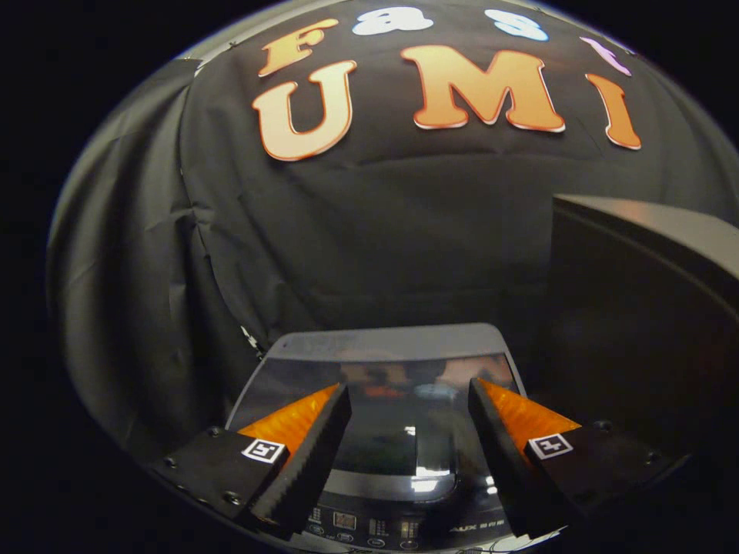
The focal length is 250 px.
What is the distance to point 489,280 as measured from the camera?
0.58 m

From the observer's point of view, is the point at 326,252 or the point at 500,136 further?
the point at 326,252

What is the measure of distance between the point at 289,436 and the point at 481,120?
0.65m

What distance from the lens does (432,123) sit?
457mm

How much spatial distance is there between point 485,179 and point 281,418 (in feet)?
1.93

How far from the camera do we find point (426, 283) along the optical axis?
2.071ft

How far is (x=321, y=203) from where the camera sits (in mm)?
622

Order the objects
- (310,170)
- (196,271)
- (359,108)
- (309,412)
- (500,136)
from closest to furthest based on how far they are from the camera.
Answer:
(309,412)
(500,136)
(359,108)
(310,170)
(196,271)

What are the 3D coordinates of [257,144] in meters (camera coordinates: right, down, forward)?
(-0.352, -0.449, 0.599)

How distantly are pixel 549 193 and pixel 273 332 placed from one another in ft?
3.22

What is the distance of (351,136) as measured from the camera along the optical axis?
0.52 m

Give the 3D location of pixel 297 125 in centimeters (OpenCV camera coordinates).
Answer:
(-21.3, -46.4, 54.1)

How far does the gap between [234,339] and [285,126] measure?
808mm

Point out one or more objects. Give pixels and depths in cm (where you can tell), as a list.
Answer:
- washing machine (396, 492)
- large dark box (650, 308)
- black cloth wall (372, 231): 61.2 cm
- control panel (372, 529)

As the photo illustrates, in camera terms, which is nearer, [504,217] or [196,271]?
[504,217]

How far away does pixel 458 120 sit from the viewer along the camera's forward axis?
43.6 cm

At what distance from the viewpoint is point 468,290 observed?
607mm

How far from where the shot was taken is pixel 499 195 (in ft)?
1.60
